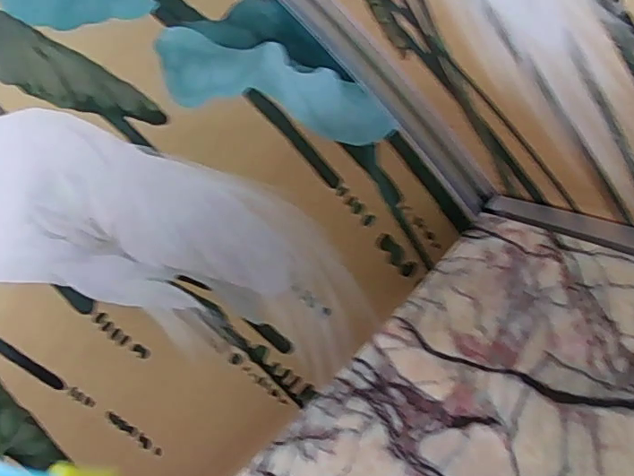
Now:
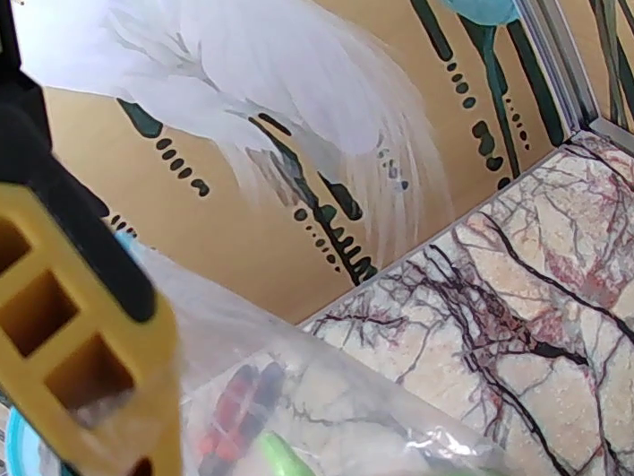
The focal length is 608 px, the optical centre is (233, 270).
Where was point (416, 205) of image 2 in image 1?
[342, 327]
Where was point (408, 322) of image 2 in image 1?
[341, 430]
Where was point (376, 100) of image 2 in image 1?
[279, 241]
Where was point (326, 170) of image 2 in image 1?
[249, 314]
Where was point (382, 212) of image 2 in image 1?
[312, 340]
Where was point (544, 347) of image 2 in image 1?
[458, 419]
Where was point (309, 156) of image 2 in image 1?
[230, 305]
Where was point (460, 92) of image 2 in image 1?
[356, 213]
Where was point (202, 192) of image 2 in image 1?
[143, 355]
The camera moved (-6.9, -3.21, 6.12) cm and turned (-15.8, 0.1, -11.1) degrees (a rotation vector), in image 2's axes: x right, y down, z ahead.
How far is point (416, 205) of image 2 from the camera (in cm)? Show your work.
In image 1: (342, 327)
Lens distortion: too large to triangulate
Depth ≈ 63.1 cm
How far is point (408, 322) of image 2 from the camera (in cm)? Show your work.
In image 1: (341, 430)
Lens distortion: too large to triangulate
Depth ≈ 51.6 cm
